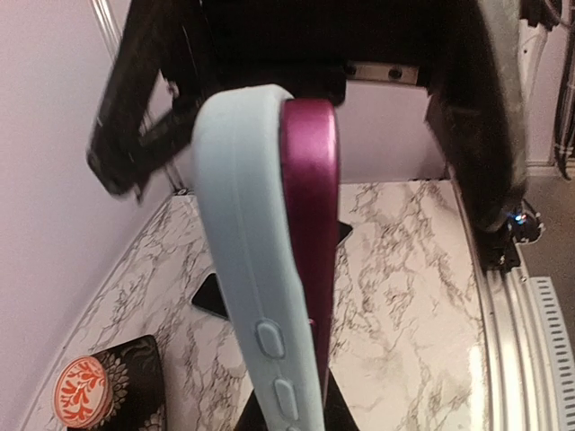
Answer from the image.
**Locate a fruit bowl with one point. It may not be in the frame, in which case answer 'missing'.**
missing

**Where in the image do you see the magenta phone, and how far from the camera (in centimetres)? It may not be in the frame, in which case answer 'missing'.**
x=310, y=215, 4.2 centimetres

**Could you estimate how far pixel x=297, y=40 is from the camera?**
~10.1 centimetres

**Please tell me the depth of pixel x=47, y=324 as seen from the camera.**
~44.3 centimetres

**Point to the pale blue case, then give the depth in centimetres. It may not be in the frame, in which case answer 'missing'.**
x=243, y=269, 4.4 centimetres

